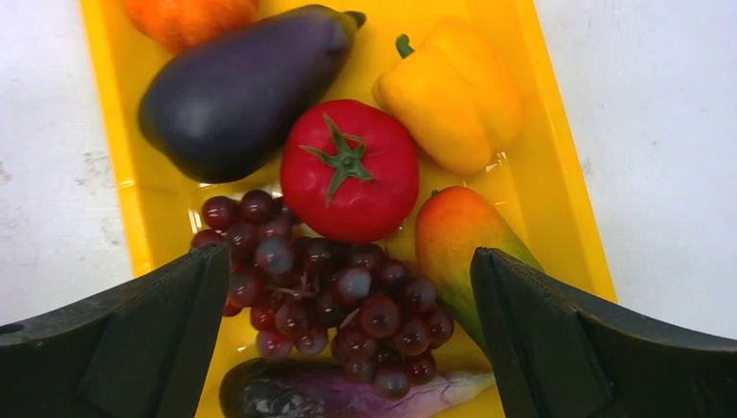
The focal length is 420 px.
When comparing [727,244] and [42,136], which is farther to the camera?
[727,244]

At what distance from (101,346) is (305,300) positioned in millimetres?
158

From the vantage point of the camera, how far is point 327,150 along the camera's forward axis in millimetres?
221

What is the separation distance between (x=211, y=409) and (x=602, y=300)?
9.00 inches

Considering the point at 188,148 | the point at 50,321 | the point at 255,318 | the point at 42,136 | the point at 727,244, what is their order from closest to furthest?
the point at 50,321
the point at 188,148
the point at 255,318
the point at 42,136
the point at 727,244

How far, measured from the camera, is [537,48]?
23.1 cm

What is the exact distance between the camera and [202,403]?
0.238 m

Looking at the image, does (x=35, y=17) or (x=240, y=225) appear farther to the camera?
(x=35, y=17)

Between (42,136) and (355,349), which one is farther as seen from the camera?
(42,136)

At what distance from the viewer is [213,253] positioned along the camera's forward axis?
13.3 cm

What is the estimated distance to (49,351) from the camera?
0.202ft

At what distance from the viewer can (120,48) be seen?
0.229 metres

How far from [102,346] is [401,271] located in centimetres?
17.7

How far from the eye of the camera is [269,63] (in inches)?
8.70

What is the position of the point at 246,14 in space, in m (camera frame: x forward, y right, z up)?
(0.248, -0.074, 0.118)

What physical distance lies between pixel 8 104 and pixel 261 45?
0.197 meters

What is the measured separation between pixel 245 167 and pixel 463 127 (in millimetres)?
122

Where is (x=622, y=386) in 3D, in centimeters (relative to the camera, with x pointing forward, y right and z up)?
(6.8, 4.1, -2.8)

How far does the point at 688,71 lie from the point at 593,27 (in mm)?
75

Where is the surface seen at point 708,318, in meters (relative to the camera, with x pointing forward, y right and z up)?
(0.293, 0.234, -0.075)

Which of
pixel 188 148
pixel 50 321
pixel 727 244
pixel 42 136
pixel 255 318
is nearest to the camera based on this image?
pixel 50 321

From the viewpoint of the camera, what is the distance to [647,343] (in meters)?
0.063

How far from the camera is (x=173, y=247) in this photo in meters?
0.235
